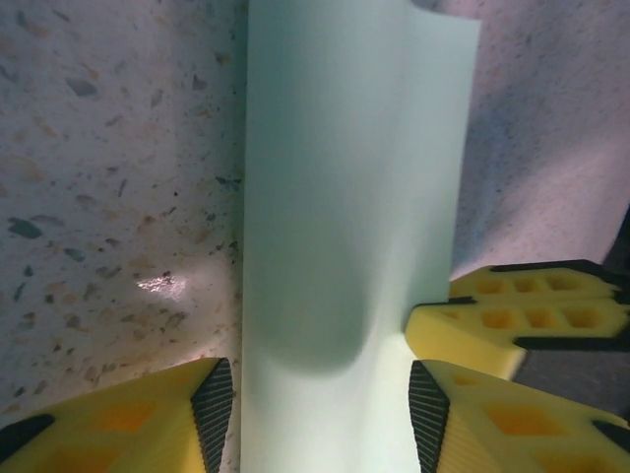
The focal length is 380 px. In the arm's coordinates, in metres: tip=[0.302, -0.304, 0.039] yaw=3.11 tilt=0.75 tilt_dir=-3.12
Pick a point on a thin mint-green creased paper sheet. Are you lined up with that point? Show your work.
Thin mint-green creased paper sheet: pixel (359, 83)
Where the gripper would land if it went straight down: (277, 342)
Gap right in the image ≈ 0.023 m
Gap up in the image ≈ 0.065 m
Image right, in the arm's axes = (cos(yaw), sin(yaw)) = (cos(3.11), sin(3.11)) = (-1.000, 0.032)
Image up, in the arm's axes = (-sin(yaw), cos(yaw)) = (-0.032, -1.000)
Move = gap right · image right + gap up · image up = 0.023 · (-1.000, 0.032) + 0.065 · (-0.032, -1.000) = (-0.025, -0.064) m
Goal = tip + move = (0.302, -0.304) + (-0.025, -0.064) = (0.277, -0.368) m
Distance to move = √((-0.025)² + (-0.064)²) = 0.069 m
Lined up (within 0.02 m)? 0.069 ≥ 0.02, so no
